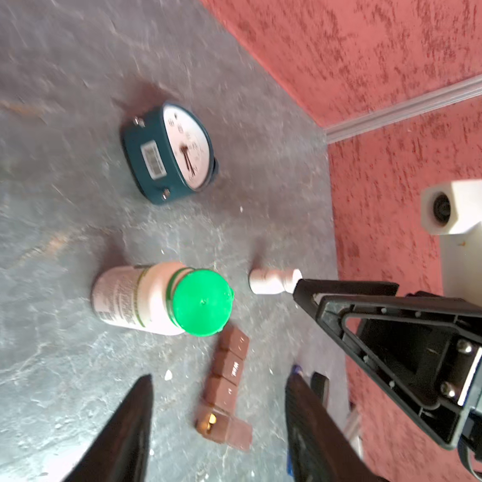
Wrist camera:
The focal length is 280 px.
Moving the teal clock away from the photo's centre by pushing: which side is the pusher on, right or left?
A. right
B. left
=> A.
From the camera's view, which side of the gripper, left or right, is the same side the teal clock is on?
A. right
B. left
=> B.
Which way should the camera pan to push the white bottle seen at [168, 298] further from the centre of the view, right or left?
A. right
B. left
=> A.
